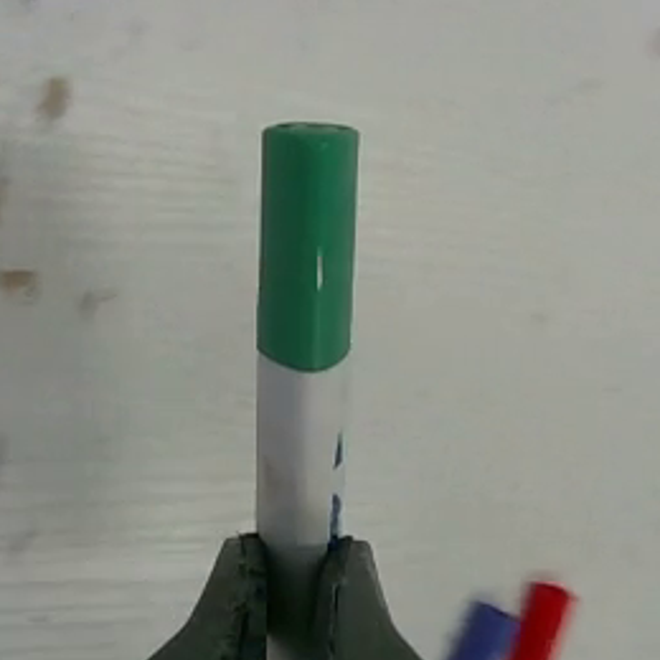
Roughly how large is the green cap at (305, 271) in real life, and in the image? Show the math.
Actual size: about 3.1 cm
Edges: (303, 369), (310, 125)
Size in the image = sqrt((310 - 303)^2 + (369 - 125)^2) = 244 px
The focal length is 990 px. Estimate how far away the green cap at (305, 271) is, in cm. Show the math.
Depth = focal length * actual size / size in the image = 990 * 3.1 / 244 = 12.6 cm
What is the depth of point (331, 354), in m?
0.129
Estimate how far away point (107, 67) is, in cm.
20.0
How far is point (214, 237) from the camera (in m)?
0.217
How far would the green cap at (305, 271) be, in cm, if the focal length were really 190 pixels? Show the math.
Depth = focal length * actual size / size in the image = 190 * 3.1 / 244 = 2.4 cm
